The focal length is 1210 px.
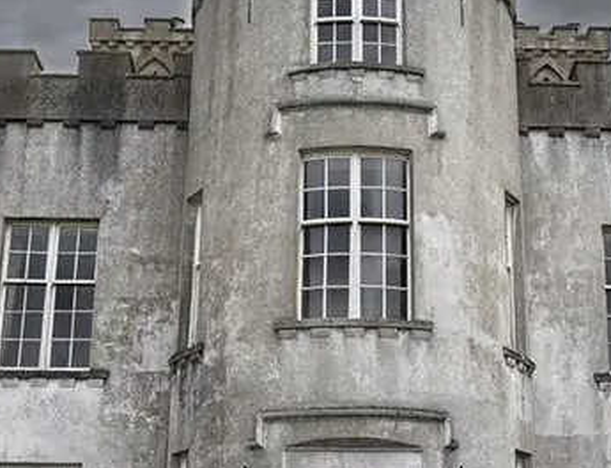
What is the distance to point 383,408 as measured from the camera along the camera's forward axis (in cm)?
1524

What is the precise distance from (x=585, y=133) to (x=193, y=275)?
260 inches

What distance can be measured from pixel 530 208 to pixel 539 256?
78 centimetres

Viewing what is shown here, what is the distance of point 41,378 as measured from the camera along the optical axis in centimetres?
1781

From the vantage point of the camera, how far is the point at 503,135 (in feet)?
59.3

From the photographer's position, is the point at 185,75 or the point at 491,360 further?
the point at 185,75

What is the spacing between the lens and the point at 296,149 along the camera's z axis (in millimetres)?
16736

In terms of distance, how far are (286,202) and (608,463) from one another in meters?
6.08

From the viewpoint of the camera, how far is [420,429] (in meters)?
15.3

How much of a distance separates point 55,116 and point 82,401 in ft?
15.0

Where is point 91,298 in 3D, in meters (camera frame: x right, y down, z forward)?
(-3.24, 0.98, 18.38)

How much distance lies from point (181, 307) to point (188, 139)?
9.09ft

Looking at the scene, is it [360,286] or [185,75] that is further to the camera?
[185,75]

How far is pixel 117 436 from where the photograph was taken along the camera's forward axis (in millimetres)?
17578

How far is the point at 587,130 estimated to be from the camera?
62.4 feet

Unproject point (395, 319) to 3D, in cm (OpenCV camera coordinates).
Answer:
(118, 112, 1578)

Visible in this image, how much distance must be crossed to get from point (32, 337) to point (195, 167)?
3.55m

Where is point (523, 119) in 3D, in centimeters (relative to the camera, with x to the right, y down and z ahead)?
(345, -181, 1910)

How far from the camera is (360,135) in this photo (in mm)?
16621

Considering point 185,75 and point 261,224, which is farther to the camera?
point 185,75

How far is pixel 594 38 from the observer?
2947 centimetres
